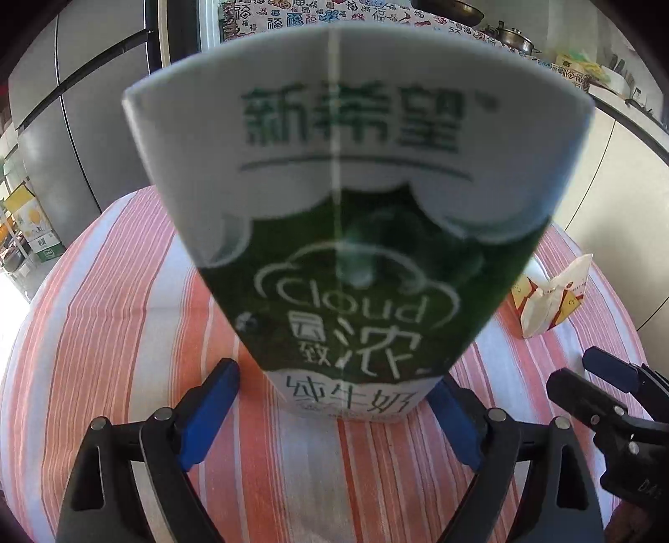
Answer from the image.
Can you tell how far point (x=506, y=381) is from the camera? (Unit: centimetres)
11.5 cm
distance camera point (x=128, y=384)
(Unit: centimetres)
10.5 cm
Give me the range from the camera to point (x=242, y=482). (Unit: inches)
3.4 in
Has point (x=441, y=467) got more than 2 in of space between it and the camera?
yes
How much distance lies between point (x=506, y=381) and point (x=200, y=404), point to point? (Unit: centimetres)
15.3 cm
